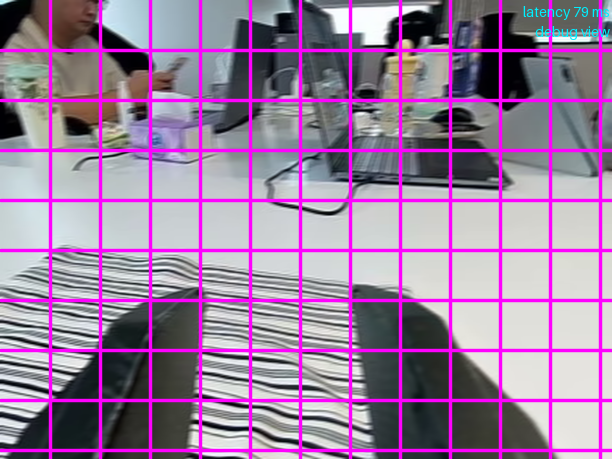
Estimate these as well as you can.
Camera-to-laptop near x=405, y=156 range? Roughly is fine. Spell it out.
thirty inches
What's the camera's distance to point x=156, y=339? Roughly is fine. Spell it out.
three inches
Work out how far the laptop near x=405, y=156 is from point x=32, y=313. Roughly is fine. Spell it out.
twenty-five inches
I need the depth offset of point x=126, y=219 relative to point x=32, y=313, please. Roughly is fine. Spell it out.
eight inches
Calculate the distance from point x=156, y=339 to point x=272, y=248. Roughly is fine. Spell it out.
fourteen inches
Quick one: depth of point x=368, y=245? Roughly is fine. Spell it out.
seventeen inches
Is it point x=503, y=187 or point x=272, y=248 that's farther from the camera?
point x=503, y=187
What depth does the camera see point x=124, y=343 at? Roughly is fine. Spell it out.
three inches
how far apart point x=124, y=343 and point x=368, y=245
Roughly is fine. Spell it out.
fifteen inches
